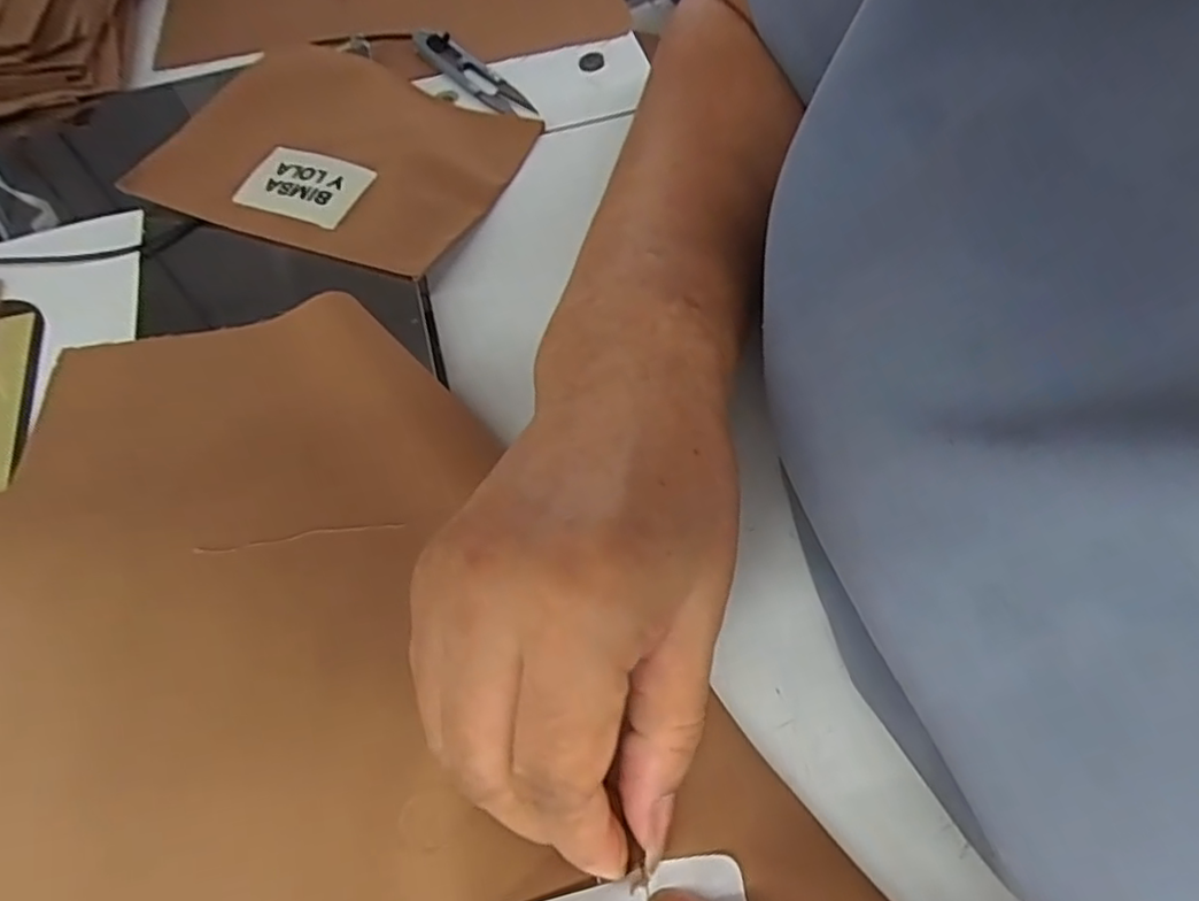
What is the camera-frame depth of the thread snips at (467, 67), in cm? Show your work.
Edge pixels: (416, 31), (514, 111)
True size parallel to the image plane ~ 7.5 cm
Size in pixels = sqrt((514 - 416)**2 + (111 - 31)**2) = 127 px
Focal length ~ 730 px
Depth = focal length * true size / size in pixels = 730 * 7.5 / 127 = 43.1 cm
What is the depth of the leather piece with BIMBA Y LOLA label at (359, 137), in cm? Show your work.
Edge pixels: (118, 185), (541, 127)
True size parallel to the image plane ~ 22.5 cm
Size in pixels = sqrt((541 - 118)**2 + (185 - 127)**2) = 427 px
Depth = focal length * true size / size in pixels = 730 * 22.5 / 427 = 38.5 cm
